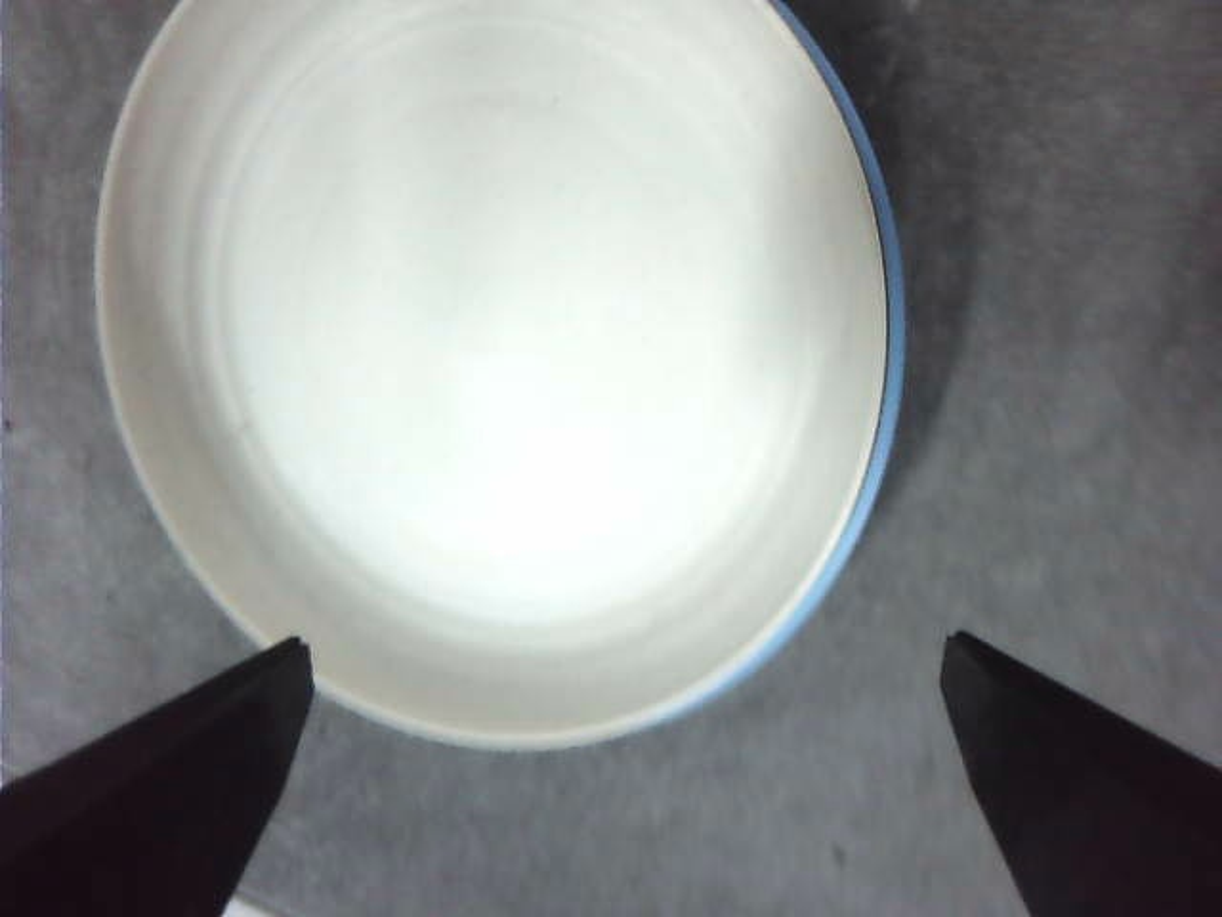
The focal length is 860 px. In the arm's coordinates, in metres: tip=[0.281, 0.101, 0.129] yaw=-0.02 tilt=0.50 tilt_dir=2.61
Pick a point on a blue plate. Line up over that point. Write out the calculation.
Blue plate: pixel (879, 365)
Going straight down, the gripper lands at: (787, 540)
Error right in the picture ≈ 0.019 m
Error up in the picture ≈ 0.040 m
Picture right, in the arm's axes = (cos(yaw), sin(yaw)) = (cos(-0.02), sin(-0.02)) = (1.000, -0.020)
Picture up, in the arm's axes = (-sin(yaw), cos(yaw)) = (0.020, 1.000)
Move = error right * picture right + error up * picture up = 0.019 * (1.000, -0.020) + 0.040 * (0.020, 1.000) = (0.020, 0.040) m
Target = tip + move = (0.281, 0.101) + (0.020, 0.040) = (0.301, 0.141) m
Length of the move = sqrt(0.020^2 + 0.040^2) = 0.045 m
Lined up already (within 0.02 m)? 0.045 >= 0.02, so no
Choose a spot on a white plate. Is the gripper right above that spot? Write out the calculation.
White plate: pixel (487, 365)
Going straight down, the gripper lands at: (787, 540)
Error right in the picture ≈ -0.088 m
Error up in the picture ≈ 0.037 m
Picture right, in the arm's axes = (cos(yaw), sin(yaw)) = (cos(-0.02), sin(-0.02)) = (1.000, -0.020)
Picture up, in the arm's axes = (-sin(yaw), cos(yaw)) = (0.020, 1.000)
Move = error right * picture right + error up * picture up = -0.088 * (1.000, -0.020) + 0.037 * (0.020, 1.000) = (-0.087, 0.039) m
Target = tip + move = (0.281, 0.101) + (-0.087, 0.039) = (0.194, 0.140) m
Length of the move = sqrt((-0.087)^2 + 0.039^2) = 0.095 m
Lined up (within 0.02 m)? 0.095 >= 0.02, so no
